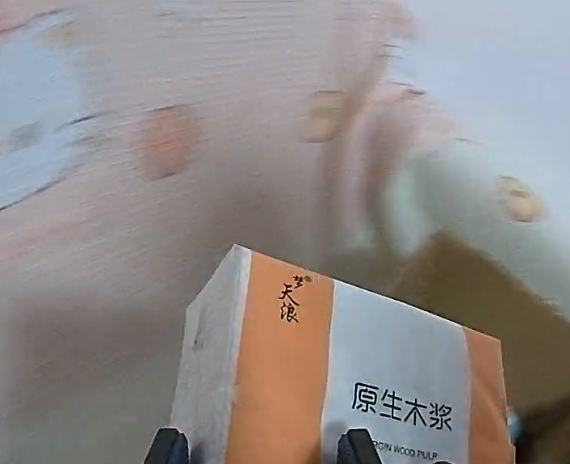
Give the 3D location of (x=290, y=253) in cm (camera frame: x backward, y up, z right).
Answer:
(-53.4, -2.3, 0.6)

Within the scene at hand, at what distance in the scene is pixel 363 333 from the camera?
0.138 meters

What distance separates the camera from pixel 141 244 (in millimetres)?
408

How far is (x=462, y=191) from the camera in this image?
49.3cm

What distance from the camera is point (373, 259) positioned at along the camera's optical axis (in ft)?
1.841

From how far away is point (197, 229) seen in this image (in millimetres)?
449

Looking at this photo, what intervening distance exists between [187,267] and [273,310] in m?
0.325

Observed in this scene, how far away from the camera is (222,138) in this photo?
45.9 cm

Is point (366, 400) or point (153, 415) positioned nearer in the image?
point (366, 400)

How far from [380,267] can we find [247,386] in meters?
0.456

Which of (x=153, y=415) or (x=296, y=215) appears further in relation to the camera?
(x=296, y=215)

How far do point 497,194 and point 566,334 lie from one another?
0.537ft

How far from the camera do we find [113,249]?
0.387 meters

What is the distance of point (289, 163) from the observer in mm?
522

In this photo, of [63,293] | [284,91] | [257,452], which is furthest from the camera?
[284,91]

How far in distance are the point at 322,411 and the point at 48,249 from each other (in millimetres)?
289

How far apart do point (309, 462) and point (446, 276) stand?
363 millimetres

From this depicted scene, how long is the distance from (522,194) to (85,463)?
487mm

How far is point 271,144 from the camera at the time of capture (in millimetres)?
502

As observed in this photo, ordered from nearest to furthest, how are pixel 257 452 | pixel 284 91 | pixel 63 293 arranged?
pixel 257 452
pixel 63 293
pixel 284 91

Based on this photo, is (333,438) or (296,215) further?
(296,215)

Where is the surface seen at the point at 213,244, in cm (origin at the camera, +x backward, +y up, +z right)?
(-46.3, -1.1, -6.7)

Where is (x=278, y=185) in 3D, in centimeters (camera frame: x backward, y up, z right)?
(-51.7, 4.9, -0.6)
